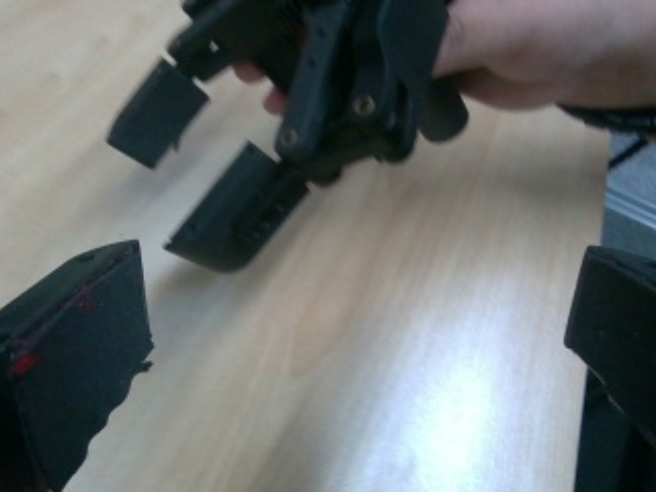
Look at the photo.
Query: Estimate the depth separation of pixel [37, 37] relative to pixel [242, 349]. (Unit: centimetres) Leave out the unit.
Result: 9.4
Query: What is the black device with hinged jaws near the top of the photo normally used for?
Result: It is normally used for gripping and picking up objects.
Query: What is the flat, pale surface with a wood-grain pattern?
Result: It is a wooden-looking tabletop.
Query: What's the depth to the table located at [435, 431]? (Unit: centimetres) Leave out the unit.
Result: 19.2
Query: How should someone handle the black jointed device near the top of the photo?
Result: Keep fingers clear of its joints.
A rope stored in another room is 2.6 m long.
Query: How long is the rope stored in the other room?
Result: The rope is 2.6 m long.
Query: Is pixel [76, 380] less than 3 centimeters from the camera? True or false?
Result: False
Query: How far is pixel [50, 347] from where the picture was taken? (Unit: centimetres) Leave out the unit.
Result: 6.0
